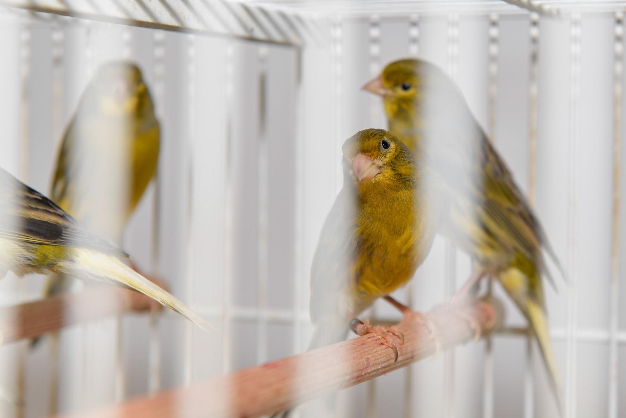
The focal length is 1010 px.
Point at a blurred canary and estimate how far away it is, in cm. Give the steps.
Location: (471, 187)
Edges: (401, 62), (559, 405)
Apparent span = sqrt((559 - 401)^2 + (405 - 62)^2) = 378 px
True span ≈ 13.0 cm
Distance from the camera = focal length * true span / apparent span = 1010 * 13.0 / 378 = 34.7 cm
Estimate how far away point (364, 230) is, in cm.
28.3
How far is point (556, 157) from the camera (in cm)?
39.9
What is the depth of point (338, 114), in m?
0.347
